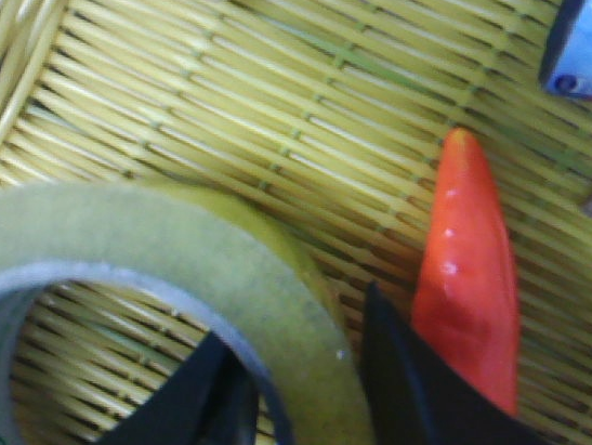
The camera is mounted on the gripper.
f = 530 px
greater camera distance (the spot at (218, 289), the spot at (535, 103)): The spot at (535, 103).
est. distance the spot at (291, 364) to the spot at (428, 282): 2.0 in.
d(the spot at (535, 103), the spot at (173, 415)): 4.7 in.
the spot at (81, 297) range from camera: 5.7 in.
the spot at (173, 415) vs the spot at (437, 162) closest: The spot at (173, 415).
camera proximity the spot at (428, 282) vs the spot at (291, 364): The spot at (291, 364).
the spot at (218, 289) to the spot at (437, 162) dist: 3.2 in.
